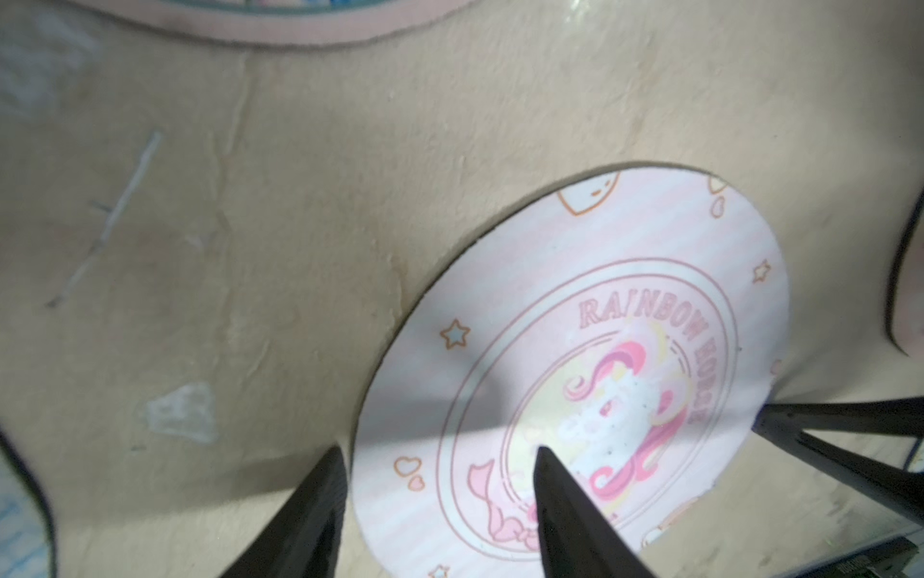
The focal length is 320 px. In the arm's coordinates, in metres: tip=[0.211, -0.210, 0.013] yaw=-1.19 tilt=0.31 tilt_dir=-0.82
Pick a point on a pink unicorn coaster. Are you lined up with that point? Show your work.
Pink unicorn coaster: at (595, 338)
Going straight down, the gripper lands at: (451, 456)
Offset right in the picture ≈ 0.045 m
Offset up in the picture ≈ 0.032 m
Picture right, in the arm's axes = (cos(yaw), sin(yaw)) = (cos(-1.19), sin(-1.19)) = (0.372, -0.928)
Picture up, in the arm's axes = (-sin(yaw), cos(yaw)) = (0.928, 0.372)
Move = offset right * picture right + offset up * picture up = 0.045 * (0.372, -0.928) + 0.032 * (0.928, 0.372) = (0.046, -0.030) m
Goal = tip + move = (0.211, -0.210) + (0.046, -0.030) = (0.257, -0.240) m
Distance to move = sqrt(0.046^2 + (-0.030)^2) = 0.055 m
Lined up (within 0.02 m)? 0.055 >= 0.02, so no
